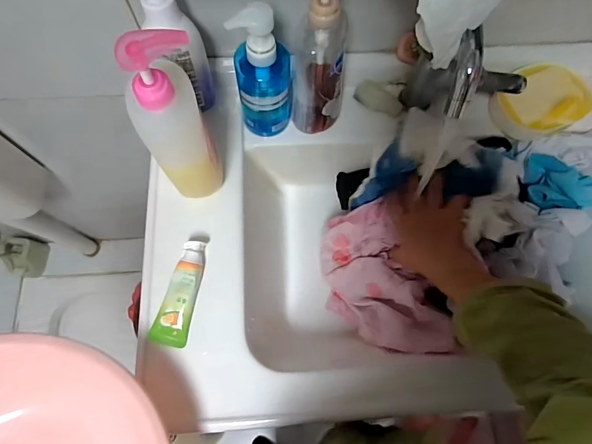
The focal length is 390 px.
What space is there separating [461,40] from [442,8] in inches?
2.22

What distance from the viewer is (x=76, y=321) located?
4.480 ft

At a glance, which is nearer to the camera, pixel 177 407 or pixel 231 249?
pixel 177 407

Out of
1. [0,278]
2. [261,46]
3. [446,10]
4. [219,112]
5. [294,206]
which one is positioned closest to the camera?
[446,10]

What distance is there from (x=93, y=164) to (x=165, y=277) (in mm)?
979

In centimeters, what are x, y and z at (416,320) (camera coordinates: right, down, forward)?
(16.2, 13.2, 52.0)

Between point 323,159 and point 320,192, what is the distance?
2.40 inches

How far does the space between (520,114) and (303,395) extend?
49.7 cm

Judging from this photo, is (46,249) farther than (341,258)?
Yes

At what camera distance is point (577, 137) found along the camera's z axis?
553mm

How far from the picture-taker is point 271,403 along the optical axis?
1.538ft

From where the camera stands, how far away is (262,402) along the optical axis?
467mm

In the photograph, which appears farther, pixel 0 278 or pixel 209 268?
pixel 0 278

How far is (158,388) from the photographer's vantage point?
1.481ft

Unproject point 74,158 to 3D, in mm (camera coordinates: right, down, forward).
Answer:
(-709, -204, 1258)

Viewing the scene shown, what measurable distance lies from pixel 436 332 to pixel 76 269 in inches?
51.61

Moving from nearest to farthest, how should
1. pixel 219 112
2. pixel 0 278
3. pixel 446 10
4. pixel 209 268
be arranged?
1. pixel 446 10
2. pixel 209 268
3. pixel 219 112
4. pixel 0 278

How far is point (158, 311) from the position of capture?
19.10 inches

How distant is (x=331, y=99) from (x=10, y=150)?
63.9cm

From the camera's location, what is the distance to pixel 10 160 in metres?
0.761

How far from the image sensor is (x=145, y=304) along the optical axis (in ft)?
1.614

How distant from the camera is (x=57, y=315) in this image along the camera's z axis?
134.3 cm

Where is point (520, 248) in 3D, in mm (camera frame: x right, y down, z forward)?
(312, 37, 537)
